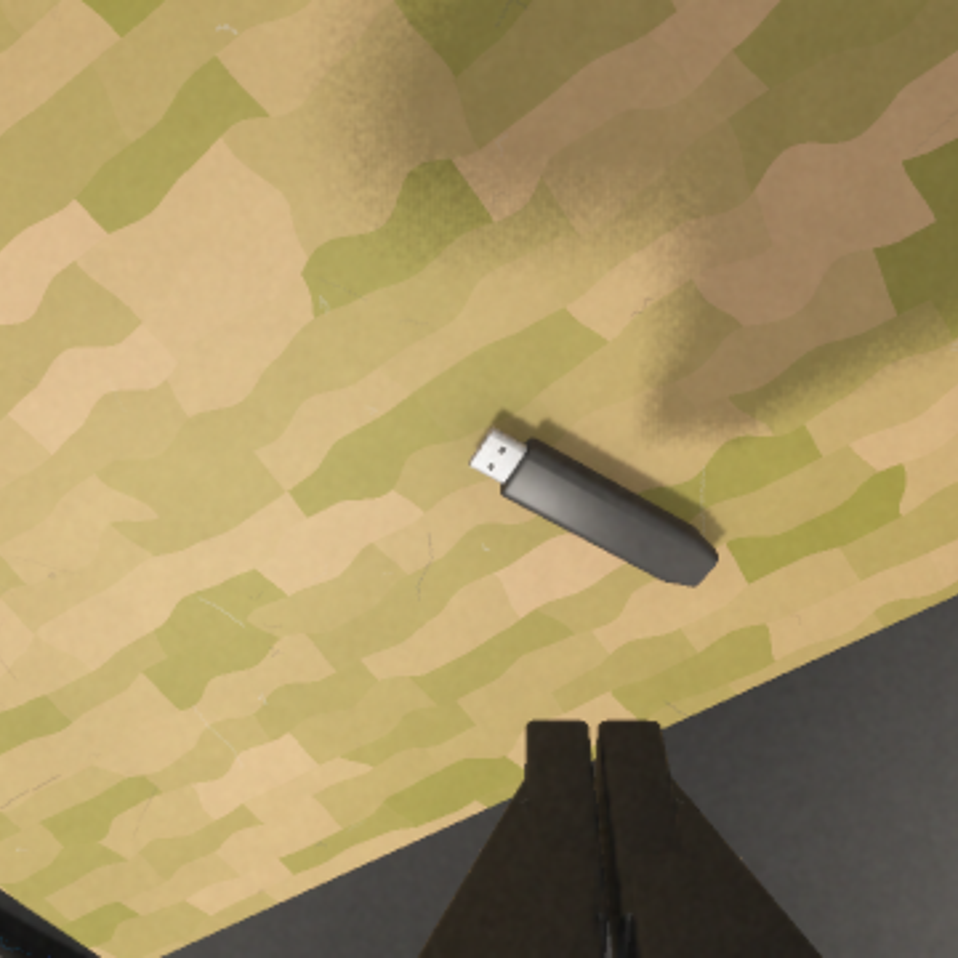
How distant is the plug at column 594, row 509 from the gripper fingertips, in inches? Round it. approximately 2 inches
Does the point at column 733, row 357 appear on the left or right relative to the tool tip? right
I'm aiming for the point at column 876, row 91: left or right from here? right
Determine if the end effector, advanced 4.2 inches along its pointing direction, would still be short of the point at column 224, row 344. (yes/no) no
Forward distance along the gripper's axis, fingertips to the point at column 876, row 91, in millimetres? approximately 50 millimetres
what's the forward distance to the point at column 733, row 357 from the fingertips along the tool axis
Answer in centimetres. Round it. approximately 5 centimetres
